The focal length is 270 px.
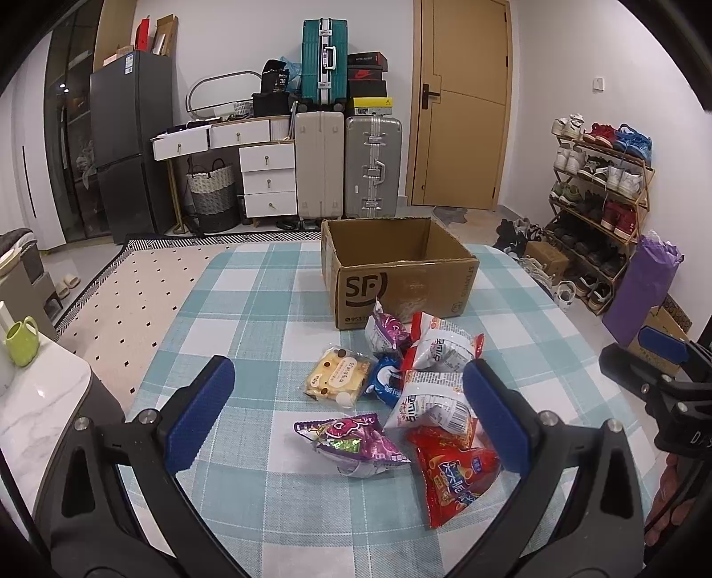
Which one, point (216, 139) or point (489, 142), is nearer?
point (216, 139)

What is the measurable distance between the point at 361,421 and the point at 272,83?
1.849 meters

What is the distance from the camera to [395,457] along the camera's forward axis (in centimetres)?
20.5

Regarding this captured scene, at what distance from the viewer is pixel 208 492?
176 millimetres

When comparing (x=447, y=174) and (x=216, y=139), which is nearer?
(x=216, y=139)

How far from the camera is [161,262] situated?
1.427m

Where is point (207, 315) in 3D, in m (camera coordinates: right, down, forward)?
(-0.231, 0.056, 0.402)

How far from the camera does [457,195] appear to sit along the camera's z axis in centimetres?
238.1

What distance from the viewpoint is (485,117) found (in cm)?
198.0

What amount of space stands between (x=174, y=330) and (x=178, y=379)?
0.106 meters

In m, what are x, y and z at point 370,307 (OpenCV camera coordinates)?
(0.029, 0.036, 0.370)

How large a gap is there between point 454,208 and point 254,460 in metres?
2.621

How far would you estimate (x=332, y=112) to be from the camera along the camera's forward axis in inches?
58.14

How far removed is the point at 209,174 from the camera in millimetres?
1548

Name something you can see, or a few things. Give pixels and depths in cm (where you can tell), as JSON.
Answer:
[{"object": "open cardboard SF box", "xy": [400, 275], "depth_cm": 34.7}, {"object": "purple pack", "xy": [351, 440], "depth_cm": 20.2}, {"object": "yellow cake pack", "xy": [338, 375], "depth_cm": 30.2}, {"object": "green mug", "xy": [20, 340]}, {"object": "red chip bag", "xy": [454, 480], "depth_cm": 17.2}]

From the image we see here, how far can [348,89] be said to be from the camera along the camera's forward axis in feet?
4.926

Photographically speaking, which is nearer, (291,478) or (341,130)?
(291,478)

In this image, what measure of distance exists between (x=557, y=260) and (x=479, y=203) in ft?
4.373
